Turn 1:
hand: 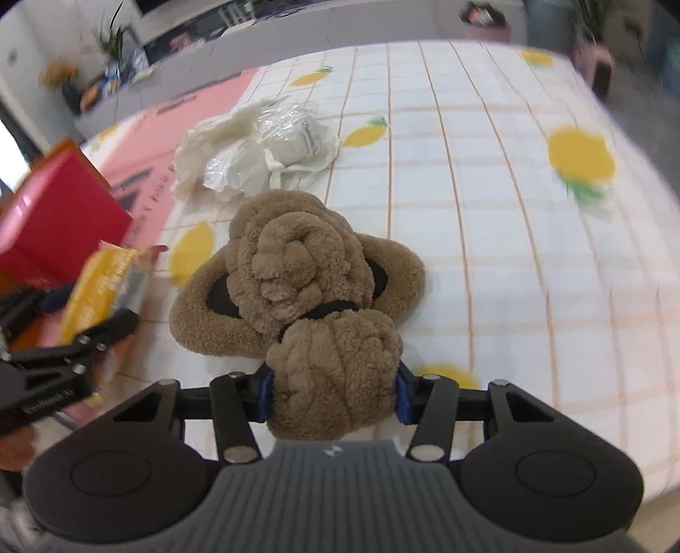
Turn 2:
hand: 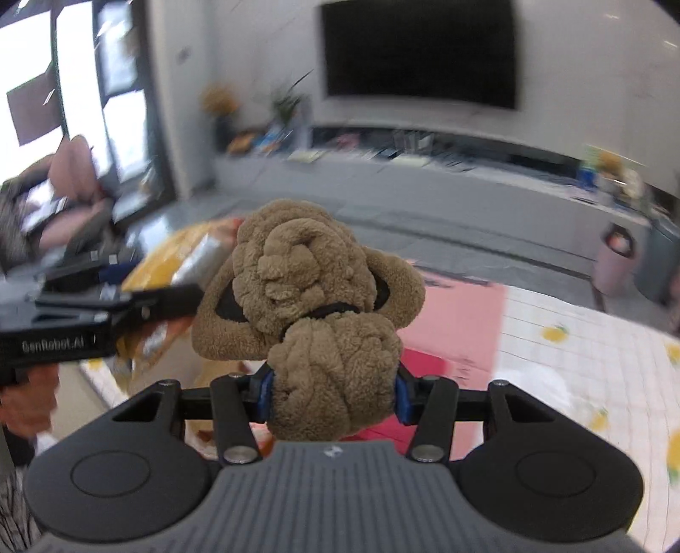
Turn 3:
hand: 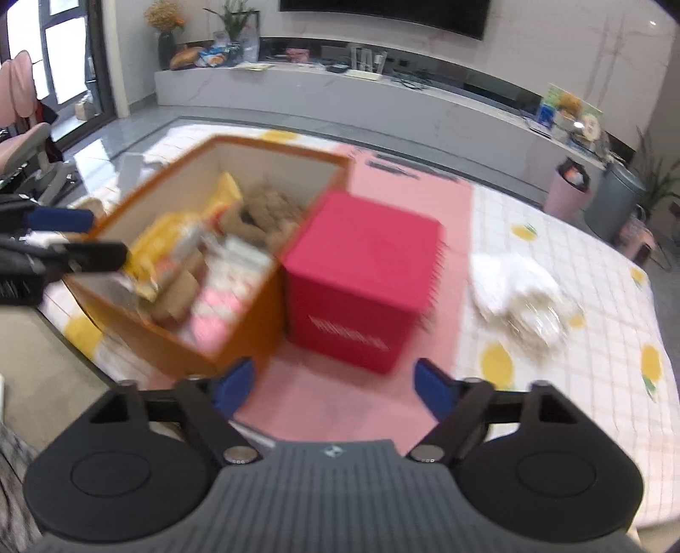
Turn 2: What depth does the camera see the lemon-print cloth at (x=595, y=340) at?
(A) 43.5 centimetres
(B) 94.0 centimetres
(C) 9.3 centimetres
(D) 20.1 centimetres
(A) 43.5 centimetres
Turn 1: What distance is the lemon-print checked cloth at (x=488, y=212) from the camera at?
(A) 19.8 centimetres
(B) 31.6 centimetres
(A) 19.8 centimetres
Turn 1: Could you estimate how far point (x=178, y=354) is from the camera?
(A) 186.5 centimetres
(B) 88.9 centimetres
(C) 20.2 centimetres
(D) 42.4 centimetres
(C) 20.2 centimetres
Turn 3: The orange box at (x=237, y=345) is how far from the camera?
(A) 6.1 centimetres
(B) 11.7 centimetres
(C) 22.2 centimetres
(C) 22.2 centimetres
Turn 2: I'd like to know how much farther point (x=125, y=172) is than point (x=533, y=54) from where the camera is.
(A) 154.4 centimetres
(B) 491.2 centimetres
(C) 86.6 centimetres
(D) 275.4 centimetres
(A) 154.4 centimetres
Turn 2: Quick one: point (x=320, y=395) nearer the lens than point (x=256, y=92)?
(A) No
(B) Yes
(B) Yes
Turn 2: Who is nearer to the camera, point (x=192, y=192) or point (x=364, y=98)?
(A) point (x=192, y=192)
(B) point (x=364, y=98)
(B) point (x=364, y=98)
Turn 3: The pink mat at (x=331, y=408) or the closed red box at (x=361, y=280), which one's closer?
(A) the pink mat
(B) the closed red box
(B) the closed red box
